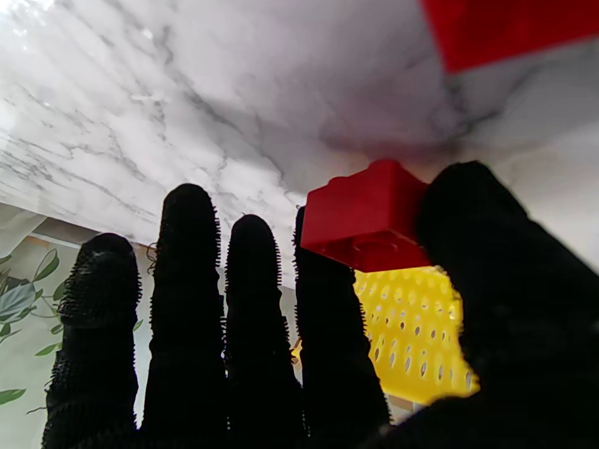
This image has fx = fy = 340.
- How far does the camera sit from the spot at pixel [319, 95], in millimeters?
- 89 millimeters.
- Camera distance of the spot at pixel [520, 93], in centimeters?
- 7.6 centimeters.
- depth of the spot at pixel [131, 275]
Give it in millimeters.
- 90 millimeters.
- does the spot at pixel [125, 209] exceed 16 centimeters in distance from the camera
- Yes.
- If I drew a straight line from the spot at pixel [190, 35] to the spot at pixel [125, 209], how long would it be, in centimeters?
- 23.3 centimeters.
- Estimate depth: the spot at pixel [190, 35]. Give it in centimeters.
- 7.8 centimeters.
